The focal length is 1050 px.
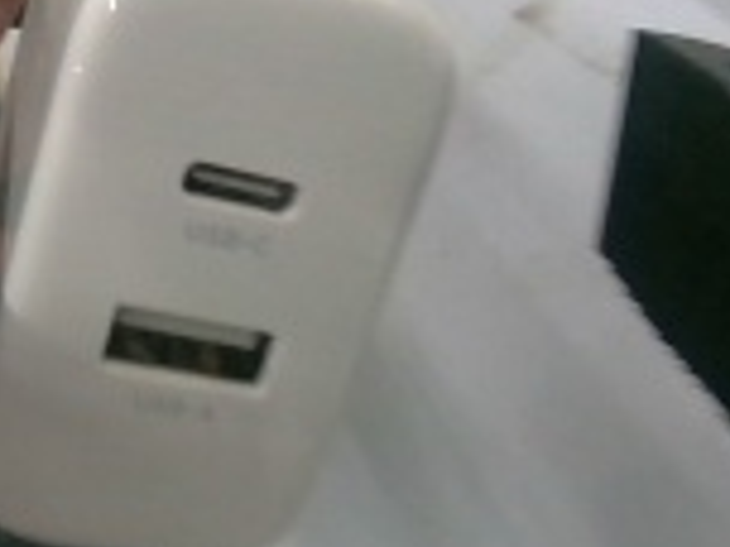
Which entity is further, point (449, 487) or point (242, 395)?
point (449, 487)

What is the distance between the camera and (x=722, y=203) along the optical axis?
0.101 metres

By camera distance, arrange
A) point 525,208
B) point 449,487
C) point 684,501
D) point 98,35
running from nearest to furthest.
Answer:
point 98,35, point 684,501, point 449,487, point 525,208

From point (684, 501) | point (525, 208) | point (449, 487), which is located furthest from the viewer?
point (525, 208)

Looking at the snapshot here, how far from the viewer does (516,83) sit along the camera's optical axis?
0.806 ft

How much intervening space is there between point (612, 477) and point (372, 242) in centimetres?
10.3

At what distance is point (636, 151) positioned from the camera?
0.116 meters

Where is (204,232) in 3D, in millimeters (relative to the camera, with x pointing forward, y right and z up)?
(92, -14, 4)

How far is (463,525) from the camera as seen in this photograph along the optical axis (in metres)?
0.194

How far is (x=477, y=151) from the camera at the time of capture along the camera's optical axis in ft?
0.789

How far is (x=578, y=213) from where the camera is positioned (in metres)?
0.217

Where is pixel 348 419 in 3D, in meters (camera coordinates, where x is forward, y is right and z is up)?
(0.220, -0.004, -0.029)

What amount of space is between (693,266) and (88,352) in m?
0.057

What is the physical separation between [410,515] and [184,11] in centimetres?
13.4

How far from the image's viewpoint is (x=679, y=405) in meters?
0.186

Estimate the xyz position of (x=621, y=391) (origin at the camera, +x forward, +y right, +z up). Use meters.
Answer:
(0.193, 0.042, -0.019)

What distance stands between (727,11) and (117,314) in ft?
0.566

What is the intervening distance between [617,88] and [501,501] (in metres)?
0.091

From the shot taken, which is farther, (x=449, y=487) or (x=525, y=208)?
(x=525, y=208)

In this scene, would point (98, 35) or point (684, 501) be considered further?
point (684, 501)

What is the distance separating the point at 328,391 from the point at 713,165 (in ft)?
0.133

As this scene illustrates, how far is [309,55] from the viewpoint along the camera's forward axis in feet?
0.296

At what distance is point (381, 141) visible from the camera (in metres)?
0.095
